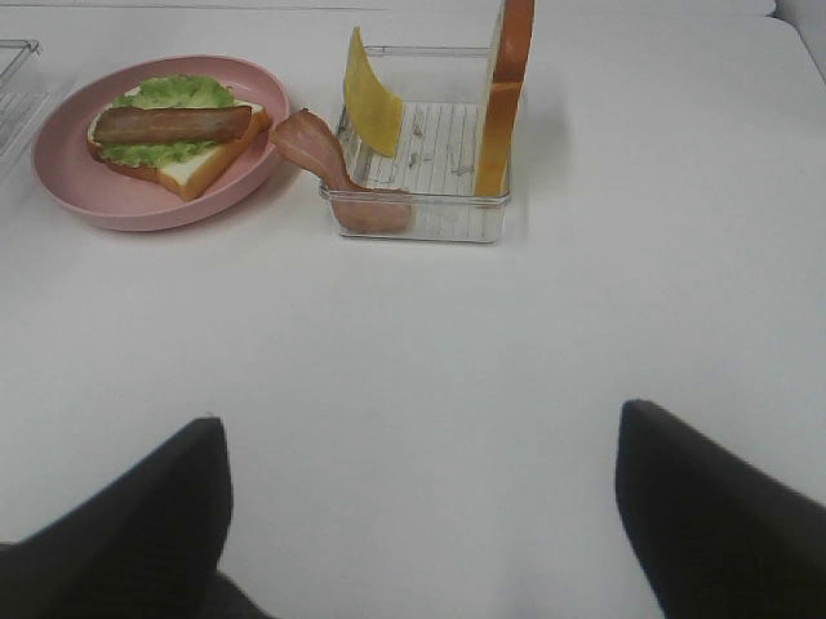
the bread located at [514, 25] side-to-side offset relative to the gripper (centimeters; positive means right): +6.9
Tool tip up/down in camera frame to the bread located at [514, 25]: up
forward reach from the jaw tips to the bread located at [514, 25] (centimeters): 32.9
